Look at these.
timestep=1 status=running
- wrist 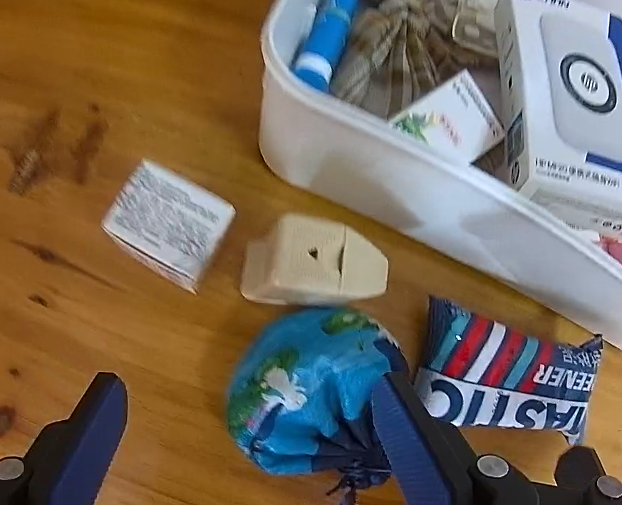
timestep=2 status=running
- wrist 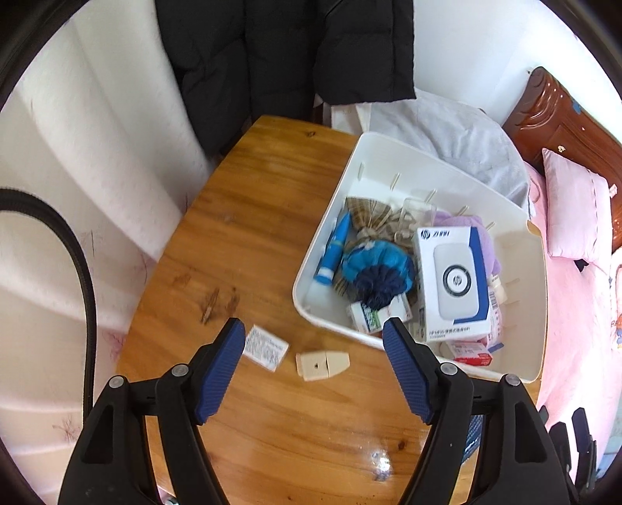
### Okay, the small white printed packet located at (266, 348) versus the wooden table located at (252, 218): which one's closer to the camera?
small white printed packet

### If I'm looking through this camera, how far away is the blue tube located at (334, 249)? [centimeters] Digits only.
27.8

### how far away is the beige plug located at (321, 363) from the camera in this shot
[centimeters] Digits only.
24.8

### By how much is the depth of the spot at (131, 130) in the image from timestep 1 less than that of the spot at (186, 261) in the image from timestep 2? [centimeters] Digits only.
9.1

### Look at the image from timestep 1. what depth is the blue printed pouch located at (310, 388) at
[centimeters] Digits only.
15.3

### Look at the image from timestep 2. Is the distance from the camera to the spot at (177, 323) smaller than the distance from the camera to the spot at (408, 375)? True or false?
False

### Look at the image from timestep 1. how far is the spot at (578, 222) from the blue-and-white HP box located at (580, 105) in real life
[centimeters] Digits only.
5.3

